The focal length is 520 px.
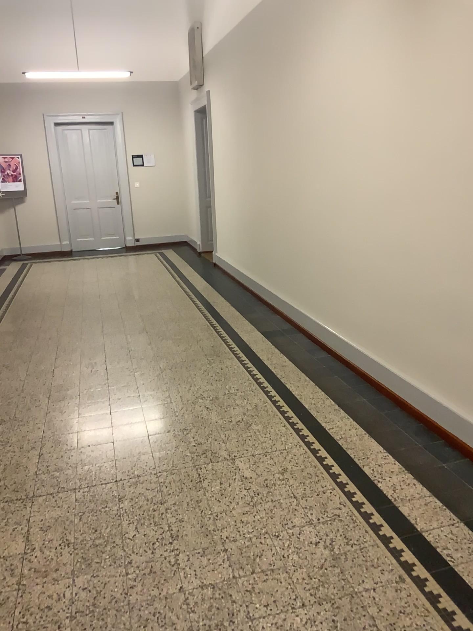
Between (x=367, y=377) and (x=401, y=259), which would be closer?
(x=401, y=259)

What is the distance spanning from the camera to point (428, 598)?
1856 mm

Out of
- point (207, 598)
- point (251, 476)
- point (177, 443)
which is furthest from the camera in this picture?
point (177, 443)

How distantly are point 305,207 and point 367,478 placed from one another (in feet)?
8.53

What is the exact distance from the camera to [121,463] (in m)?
2.79

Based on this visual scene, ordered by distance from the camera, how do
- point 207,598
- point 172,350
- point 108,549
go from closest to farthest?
1. point 207,598
2. point 108,549
3. point 172,350

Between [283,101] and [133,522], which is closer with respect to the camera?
[133,522]

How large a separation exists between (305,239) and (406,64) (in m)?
1.87

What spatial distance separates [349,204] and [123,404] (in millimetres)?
2100

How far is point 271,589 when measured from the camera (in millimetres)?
1933

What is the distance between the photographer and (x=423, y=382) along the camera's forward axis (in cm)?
310

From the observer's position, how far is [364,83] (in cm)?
335

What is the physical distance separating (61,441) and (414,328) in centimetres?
218

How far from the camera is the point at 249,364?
4070 millimetres

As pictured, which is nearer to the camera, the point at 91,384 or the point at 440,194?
the point at 440,194

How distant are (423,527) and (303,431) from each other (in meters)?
0.95

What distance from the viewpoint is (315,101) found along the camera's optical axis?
161 inches

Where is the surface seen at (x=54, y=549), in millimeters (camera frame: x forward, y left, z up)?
(2176, 754, -1002)

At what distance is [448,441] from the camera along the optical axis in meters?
2.79

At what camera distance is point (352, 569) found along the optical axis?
2012 millimetres

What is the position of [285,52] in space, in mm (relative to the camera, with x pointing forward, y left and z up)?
(4594, -442, 2254)

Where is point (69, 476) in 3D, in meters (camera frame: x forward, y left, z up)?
(2.69, 0.85, -0.86)

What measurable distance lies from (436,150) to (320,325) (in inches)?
78.1
